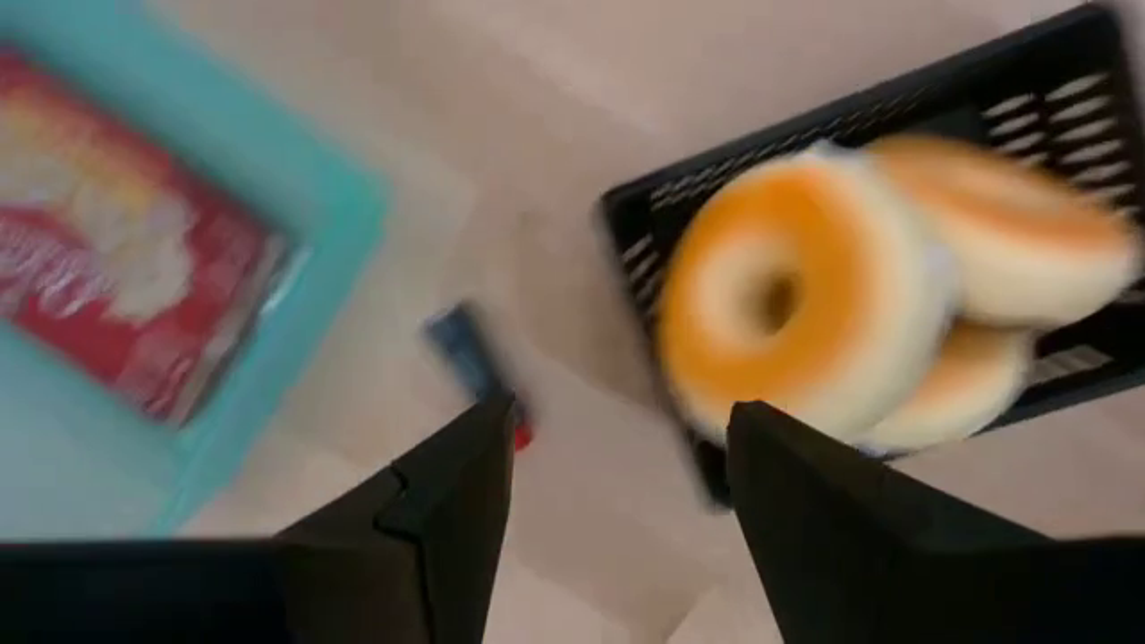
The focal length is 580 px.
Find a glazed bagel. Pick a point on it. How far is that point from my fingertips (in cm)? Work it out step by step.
Where the fingertips would meet: at (625, 417), depth ~ 10.9 cm
Glazed bagel: at (809, 292), depth ~ 15.8 cm
Ahead = object depth - fingertip depth = 15.8 - 10.9 = 4.9 cm
Right of the fingertips ~ 5.5 cm
Down from the fingertips ~ -2.5 cm
Distance = sqrt(ahead**2 + right**2 + down**2) = sqrt(4.9**2 + 5.5**2 + (-2.5)**2) = 7.8 cm
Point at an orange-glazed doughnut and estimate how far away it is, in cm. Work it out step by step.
Location: (968, 390)
Edges: (912, 450), (1011, 330)
Size in the image = sqrt((1011 - 912)**2 + (450 - 330)**2) = 156 px
Actual size ~ 4.5 cm
Distance from the camera = focal length * actual size / size in the image = 580 * 4.5 / 156 = 16.7 cm
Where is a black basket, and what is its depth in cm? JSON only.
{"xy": [1031, 95], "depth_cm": 20.2}
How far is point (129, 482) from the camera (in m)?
0.27
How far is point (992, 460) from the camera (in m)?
0.23
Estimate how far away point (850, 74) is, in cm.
21.2
